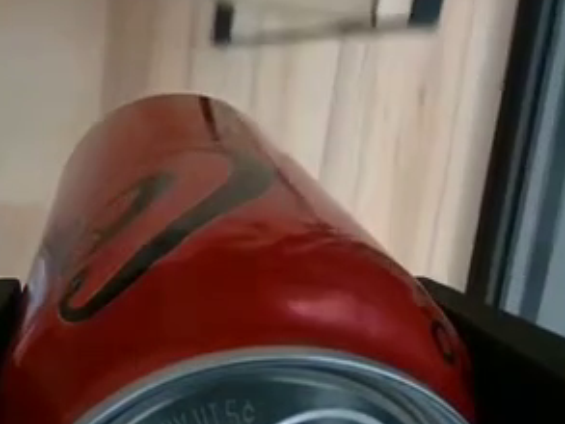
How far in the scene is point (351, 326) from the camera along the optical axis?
0.218 ft

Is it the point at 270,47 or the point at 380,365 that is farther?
the point at 270,47

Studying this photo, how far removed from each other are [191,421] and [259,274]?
1.6cm

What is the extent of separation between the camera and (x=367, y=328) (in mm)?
67

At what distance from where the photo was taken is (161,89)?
1.139ft

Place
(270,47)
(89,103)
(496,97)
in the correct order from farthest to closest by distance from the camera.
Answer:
(496,97), (270,47), (89,103)

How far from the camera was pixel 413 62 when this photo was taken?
1.385 feet

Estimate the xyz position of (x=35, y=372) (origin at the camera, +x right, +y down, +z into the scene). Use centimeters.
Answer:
(-2.6, 1.7, 6.4)

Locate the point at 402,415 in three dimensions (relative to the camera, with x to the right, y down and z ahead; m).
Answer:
(0.012, 0.021, 0.069)

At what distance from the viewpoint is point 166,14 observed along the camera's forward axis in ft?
1.114

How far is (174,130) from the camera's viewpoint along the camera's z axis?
11.8cm

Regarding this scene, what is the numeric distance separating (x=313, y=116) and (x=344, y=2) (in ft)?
0.571

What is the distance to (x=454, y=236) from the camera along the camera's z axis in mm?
472

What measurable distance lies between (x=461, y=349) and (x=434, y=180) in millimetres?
380

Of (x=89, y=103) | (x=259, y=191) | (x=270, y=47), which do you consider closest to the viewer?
(x=259, y=191)

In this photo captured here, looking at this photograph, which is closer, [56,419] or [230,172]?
[56,419]

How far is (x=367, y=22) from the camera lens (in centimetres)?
23.0

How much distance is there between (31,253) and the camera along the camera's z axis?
333 mm

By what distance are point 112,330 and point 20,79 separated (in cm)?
28.6

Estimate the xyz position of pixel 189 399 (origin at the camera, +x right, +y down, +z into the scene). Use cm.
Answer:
(-0.9, 1.8, 6.1)

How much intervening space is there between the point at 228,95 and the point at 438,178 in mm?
167

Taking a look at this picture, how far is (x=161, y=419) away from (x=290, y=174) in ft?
0.165
